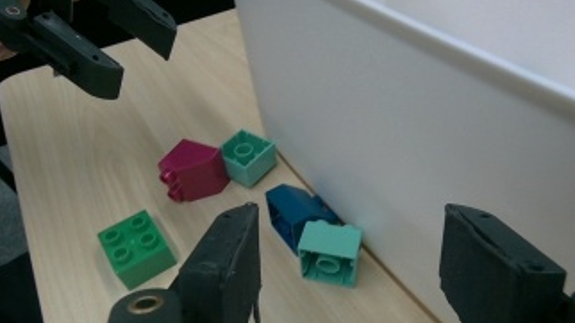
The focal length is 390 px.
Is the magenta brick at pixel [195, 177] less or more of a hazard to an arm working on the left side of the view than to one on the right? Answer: More
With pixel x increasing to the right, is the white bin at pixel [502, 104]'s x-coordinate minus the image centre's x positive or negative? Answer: Positive
